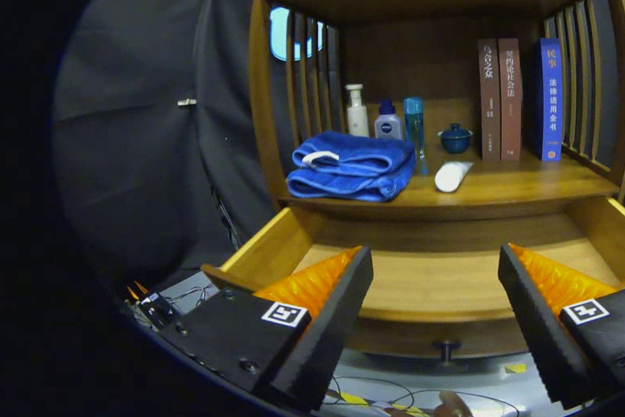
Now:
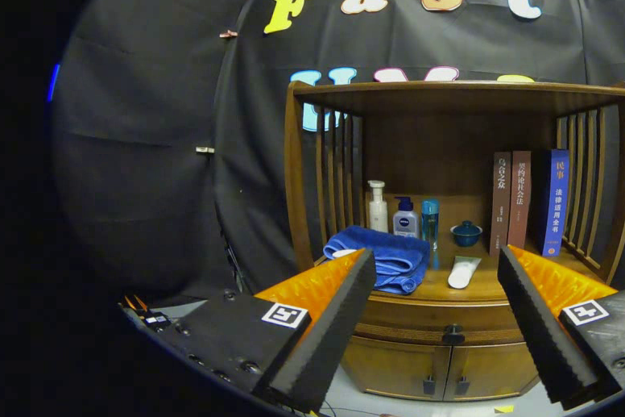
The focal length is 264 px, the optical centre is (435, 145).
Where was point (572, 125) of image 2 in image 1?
[560, 23]
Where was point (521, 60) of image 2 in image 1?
out of view
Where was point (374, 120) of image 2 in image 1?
[353, 30]
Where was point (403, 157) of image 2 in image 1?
[383, 64]
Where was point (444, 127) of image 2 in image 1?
[424, 33]
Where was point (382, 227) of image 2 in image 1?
[361, 133]
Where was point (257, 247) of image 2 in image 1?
[249, 196]
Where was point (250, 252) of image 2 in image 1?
[240, 203]
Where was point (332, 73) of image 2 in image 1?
hidden
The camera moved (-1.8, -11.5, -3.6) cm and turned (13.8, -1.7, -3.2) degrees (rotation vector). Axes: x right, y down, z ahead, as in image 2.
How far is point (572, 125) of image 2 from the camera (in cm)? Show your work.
Match in image 1: (560, 23)
Lens distortion: too large to triangulate
Estimated depth: about 58.7 cm
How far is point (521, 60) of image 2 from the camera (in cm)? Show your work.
Match in image 1: out of view, so can't triangulate
Estimated depth: about 107.0 cm
